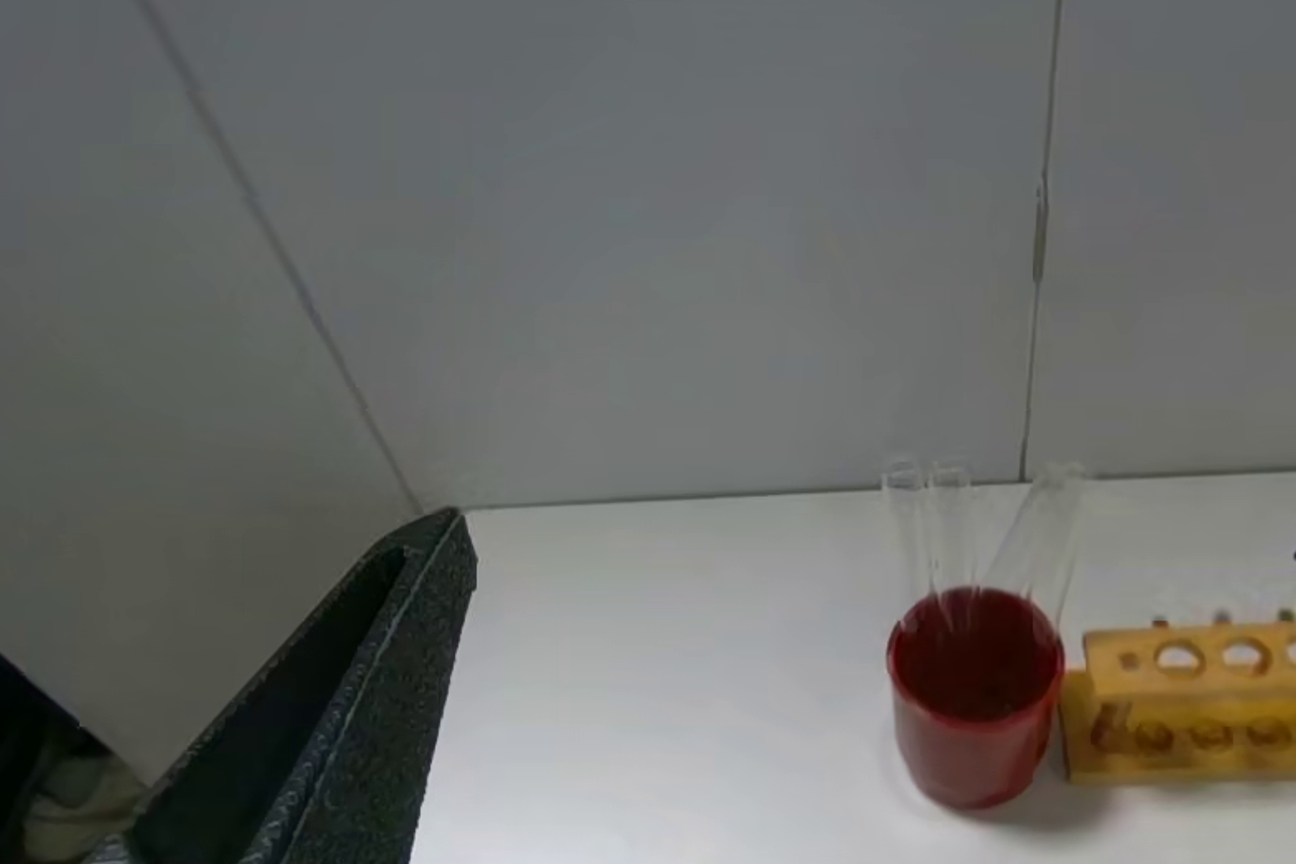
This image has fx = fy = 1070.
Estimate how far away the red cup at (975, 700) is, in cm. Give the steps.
Physical span: about 11.0 cm
Edges: (975, 588), (975, 808)
Span in pixels = 808 - 588 = 220 px
Distance from the camera = focal length * physical span / span in pixels = 1070 * 11.0 / 220 = 53.5 cm
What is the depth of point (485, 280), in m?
0.59
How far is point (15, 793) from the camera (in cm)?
112.0
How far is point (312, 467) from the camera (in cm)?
71.1
